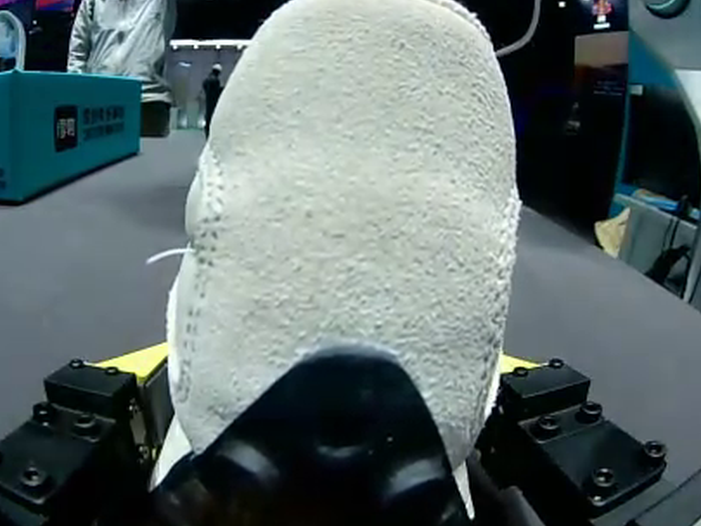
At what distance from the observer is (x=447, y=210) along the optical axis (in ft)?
0.199

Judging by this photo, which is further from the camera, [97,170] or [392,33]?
[97,170]

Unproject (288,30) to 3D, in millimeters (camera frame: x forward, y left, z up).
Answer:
(58, 11, 43)

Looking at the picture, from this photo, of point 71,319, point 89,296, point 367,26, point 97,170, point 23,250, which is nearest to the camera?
point 367,26

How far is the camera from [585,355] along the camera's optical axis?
166mm

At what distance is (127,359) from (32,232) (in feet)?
0.812

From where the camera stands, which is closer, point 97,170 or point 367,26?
point 367,26

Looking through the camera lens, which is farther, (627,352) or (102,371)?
(627,352)

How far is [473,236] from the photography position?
6.2 centimetres

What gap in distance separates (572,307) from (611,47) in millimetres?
4426

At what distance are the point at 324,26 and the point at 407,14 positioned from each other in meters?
0.017

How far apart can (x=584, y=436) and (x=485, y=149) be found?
6.1 centimetres

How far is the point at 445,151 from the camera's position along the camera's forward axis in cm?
6.1

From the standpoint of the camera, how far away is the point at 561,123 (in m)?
3.757

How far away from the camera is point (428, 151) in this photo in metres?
0.060

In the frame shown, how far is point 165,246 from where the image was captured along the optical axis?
24.0 centimetres

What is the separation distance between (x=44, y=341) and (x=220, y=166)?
0.145 m

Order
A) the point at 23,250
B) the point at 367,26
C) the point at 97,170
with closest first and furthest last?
the point at 367,26 < the point at 23,250 < the point at 97,170

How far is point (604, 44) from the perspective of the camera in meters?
2.830

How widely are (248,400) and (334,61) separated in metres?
0.061

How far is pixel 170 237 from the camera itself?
255 millimetres

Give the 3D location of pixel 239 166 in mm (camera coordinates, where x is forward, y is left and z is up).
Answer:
(60, 19, 16)

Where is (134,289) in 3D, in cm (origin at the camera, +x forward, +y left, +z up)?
(18.2, 12.2, -1.8)
